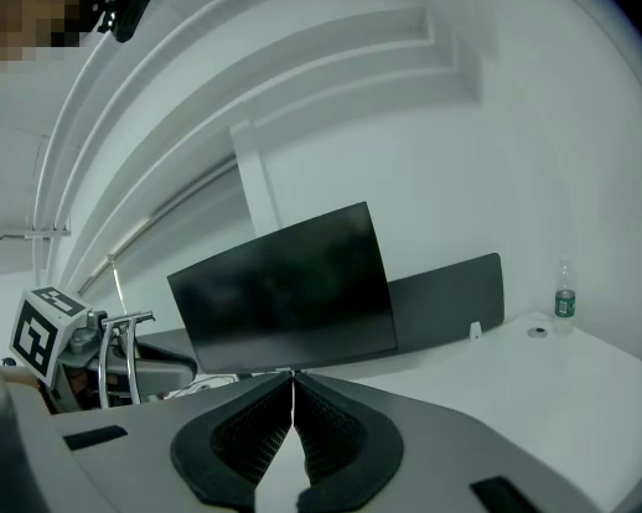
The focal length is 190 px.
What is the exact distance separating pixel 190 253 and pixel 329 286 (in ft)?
3.072

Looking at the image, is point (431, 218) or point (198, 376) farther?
point (198, 376)

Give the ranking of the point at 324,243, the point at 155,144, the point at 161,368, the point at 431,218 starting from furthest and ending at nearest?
the point at 155,144 → the point at 431,218 → the point at 324,243 → the point at 161,368

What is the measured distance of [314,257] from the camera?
0.415m

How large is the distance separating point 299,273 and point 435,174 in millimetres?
552

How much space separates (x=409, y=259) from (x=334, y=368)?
1.410ft

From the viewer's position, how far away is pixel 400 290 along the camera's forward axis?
0.529 meters

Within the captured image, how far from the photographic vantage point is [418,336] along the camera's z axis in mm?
525

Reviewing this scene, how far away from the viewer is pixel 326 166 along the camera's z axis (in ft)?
2.062

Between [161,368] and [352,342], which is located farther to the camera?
[352,342]

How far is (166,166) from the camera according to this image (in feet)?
2.438

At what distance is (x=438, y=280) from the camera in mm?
512

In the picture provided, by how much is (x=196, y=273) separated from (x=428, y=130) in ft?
2.884

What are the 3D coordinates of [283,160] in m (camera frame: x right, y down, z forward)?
(-0.131, -0.358, 0.654)

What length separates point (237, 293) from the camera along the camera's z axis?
44.2 centimetres

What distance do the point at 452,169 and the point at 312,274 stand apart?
0.591m

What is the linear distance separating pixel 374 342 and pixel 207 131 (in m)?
1.044

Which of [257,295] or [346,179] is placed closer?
[257,295]

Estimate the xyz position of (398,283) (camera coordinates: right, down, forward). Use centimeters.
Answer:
(22.5, 7.4, 52.9)

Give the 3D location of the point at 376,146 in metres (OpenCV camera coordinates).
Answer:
(0.193, -0.373, 0.601)

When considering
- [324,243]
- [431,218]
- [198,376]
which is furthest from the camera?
[198,376]

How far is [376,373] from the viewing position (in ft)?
1.588

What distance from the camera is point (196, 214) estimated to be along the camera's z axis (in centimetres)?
92.6
